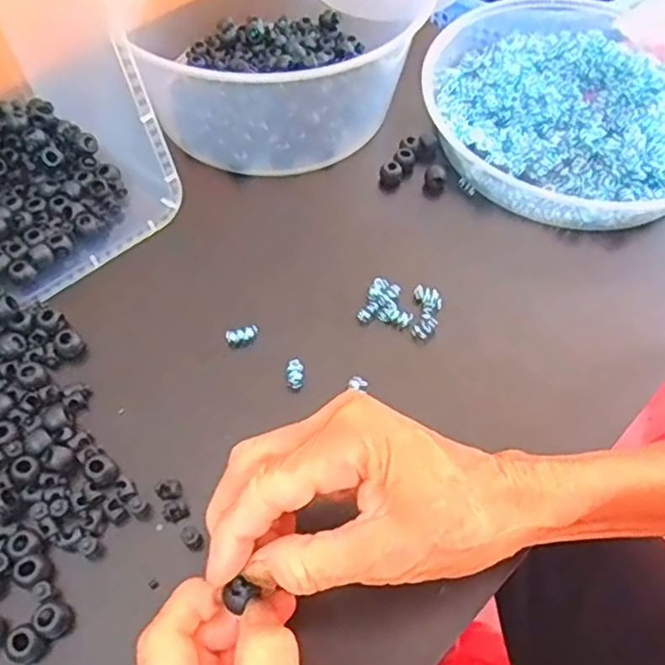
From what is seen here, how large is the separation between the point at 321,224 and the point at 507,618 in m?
0.348

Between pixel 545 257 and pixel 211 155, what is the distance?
0.800 feet

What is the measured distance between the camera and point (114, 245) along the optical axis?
397mm

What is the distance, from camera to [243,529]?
231 millimetres

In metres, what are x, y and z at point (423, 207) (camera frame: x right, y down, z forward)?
(0.066, -0.090, 0.444)

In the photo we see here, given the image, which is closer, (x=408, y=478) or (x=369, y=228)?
(x=408, y=478)

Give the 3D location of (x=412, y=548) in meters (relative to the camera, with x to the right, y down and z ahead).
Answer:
(0.029, 0.079, 0.225)

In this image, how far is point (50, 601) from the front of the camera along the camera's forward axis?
28.7cm

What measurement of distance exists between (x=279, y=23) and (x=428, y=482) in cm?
43.7

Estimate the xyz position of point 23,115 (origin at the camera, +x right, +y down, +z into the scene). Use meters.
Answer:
(-0.208, -0.146, 0.414)

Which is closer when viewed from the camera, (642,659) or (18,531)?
(18,531)

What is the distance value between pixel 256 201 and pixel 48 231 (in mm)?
140

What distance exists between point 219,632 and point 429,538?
0.333ft

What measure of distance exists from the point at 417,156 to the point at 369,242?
0.241ft

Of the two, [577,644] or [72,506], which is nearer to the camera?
[72,506]

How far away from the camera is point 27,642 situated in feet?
0.901

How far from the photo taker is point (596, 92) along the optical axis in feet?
1.564

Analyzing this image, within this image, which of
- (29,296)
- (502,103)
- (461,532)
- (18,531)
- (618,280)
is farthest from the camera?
(502,103)

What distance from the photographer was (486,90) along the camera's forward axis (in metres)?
0.465

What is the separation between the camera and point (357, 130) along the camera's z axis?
0.454 metres

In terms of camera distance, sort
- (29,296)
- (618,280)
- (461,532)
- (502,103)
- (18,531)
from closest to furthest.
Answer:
(461,532) → (18,531) → (29,296) → (618,280) → (502,103)

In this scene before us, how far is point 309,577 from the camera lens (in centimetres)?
22.7

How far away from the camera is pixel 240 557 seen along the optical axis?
0.765 feet
